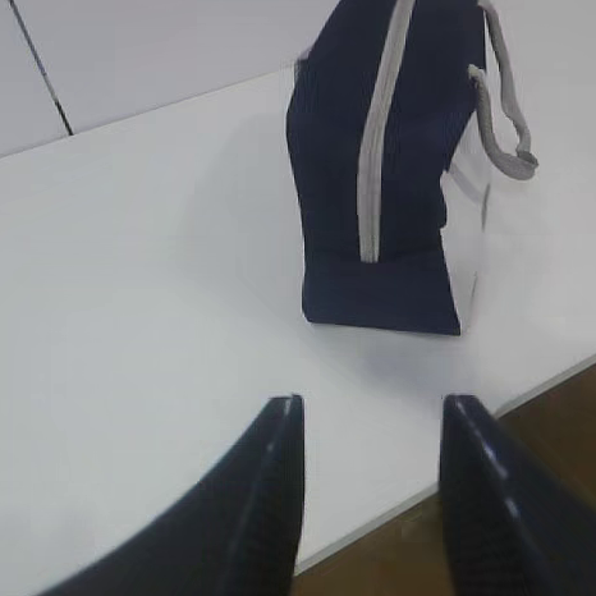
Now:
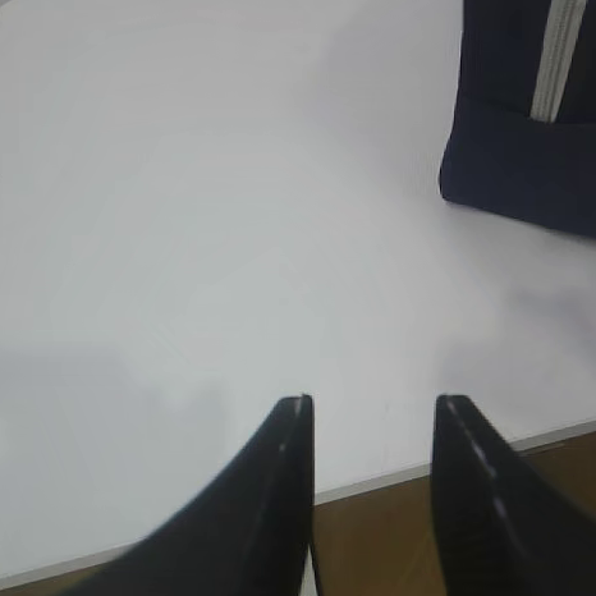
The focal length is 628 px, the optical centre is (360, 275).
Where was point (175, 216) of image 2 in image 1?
[77, 377]
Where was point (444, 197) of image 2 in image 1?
[309, 320]
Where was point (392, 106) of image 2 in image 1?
[251, 248]
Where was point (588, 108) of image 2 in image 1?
[399, 247]
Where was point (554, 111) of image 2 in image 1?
[376, 254]
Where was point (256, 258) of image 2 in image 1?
[159, 401]
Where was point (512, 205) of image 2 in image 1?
[361, 318]
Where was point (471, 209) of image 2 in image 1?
[331, 324]
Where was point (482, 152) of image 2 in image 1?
[332, 284]
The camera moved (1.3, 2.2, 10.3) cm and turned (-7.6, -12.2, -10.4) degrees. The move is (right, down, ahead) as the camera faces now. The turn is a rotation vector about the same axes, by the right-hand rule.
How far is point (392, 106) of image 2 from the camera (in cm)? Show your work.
Match in image 1: (251, 248)
Lens distortion: small
With the camera's turn undone = (251, 248) rotated by (7.6, 12.2, 10.4) degrees = (399, 157)
Parallax in y = 157 - 106 = 51 px
Pixels from centre = 157 - 275 = -118 px
Depth = (focal length · move down - pixels from centre · move ahead) / parallax = (628 · 2.2 - (-118) · 10.3) / 51 = (1381.6 - (-1215.4)) / 51 = 2597 / 51 = 50.9 cm
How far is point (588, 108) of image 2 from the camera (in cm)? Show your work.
Match in image 1: (399, 247)
Lens distortion: small
With the camera's turn undone = (399, 247) rotated by (7.6, 12.2, 10.4) degrees = (551, 181)
Parallax in y = 181 - 108 = 73 px
Pixels from centre = 181 - 275 = -94 px
Depth = (focal length · move down - pixels from centre · move ahead) / parallax = (628 · 2.2 - (-94) · 10.3) / 73 = (1381.6 - (-968.2)) / 73 = 2349.8 / 73 = 32.2 cm
